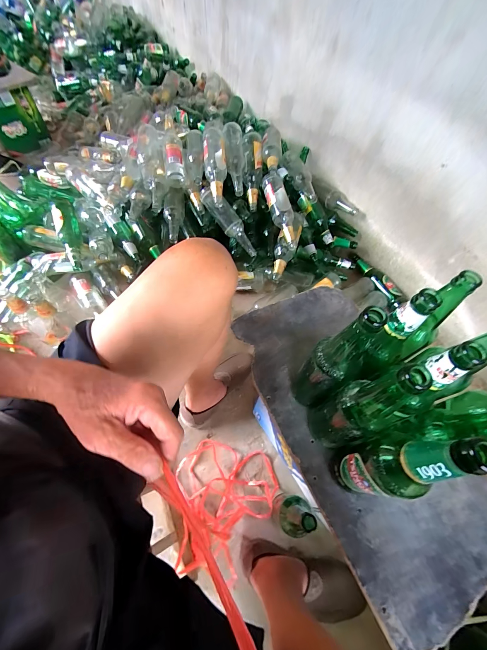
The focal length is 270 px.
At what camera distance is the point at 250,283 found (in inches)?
39.93

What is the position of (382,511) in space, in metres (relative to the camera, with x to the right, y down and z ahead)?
(0.214, 0.288, 0.421)

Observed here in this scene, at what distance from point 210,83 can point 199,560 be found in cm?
186.2

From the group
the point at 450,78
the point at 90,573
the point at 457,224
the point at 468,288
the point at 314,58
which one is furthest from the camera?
the point at 314,58

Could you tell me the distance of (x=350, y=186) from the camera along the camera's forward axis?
3.371ft

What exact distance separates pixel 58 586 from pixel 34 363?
0.607ft

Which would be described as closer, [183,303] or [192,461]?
[183,303]

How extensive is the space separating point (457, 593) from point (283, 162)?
1248 millimetres

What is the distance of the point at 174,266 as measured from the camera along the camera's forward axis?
35.9cm

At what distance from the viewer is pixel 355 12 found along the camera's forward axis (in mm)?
792

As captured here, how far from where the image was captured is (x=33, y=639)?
20.5 cm

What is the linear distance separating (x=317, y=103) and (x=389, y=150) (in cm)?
35.0

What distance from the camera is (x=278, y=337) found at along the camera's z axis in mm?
564

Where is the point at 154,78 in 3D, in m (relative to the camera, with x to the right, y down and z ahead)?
(-0.526, -1.450, 1.603)

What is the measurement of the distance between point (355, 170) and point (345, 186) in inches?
2.85

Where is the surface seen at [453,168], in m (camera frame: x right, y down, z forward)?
(0.555, -0.415, 0.720)

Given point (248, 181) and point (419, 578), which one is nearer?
point (419, 578)

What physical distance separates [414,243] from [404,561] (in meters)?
0.856

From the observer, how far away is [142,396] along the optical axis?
24.7 centimetres

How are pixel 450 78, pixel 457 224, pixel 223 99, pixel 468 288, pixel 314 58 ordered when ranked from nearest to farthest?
pixel 468 288, pixel 450 78, pixel 457 224, pixel 314 58, pixel 223 99

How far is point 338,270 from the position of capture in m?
1.083

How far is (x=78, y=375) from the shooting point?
0.829 ft
